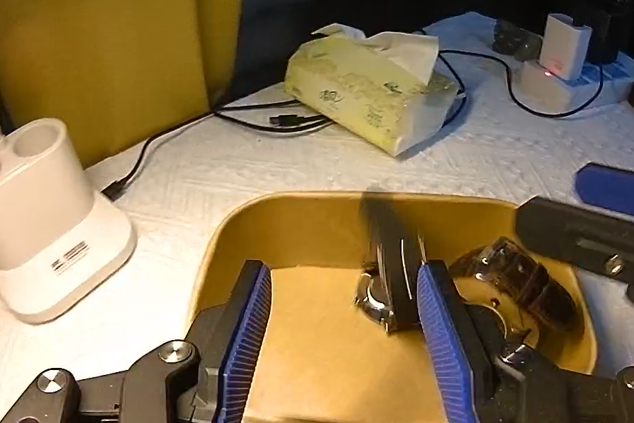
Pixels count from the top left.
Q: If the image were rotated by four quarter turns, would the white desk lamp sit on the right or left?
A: left
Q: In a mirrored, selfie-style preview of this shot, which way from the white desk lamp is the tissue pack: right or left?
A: left
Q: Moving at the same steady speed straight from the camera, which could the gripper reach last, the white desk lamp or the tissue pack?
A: the tissue pack
